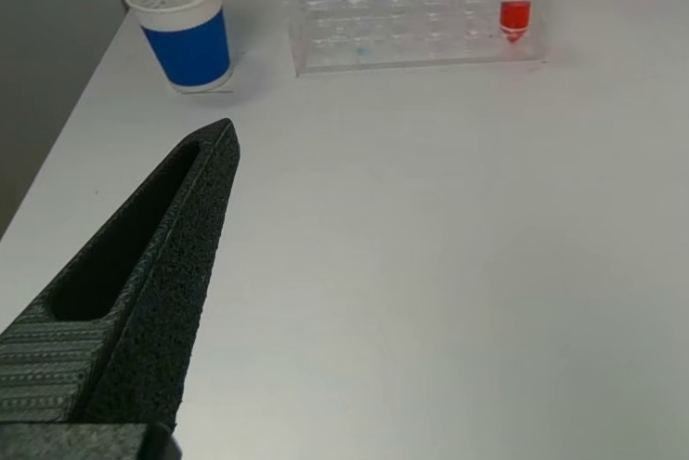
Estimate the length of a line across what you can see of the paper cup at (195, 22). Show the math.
True size ≈ 6.9 cm
Edges: (151, 47), (221, 9)
Size in pixels = √((221 - 151)² + (47 - 9)²) = 80 px
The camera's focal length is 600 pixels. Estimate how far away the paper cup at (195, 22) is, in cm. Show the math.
Distance from the camera = focal length · true size / size in pixels = 600 · 6.9 / 80 = 51.8 cm
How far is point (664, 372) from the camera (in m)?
0.348
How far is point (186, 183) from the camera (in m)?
0.099
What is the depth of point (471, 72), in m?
0.564
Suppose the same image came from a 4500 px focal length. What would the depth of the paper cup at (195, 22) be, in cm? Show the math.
Distance from the camera = focal length · true size / size in pixels = 4500 · 6.9 / 80 = 388.1 cm
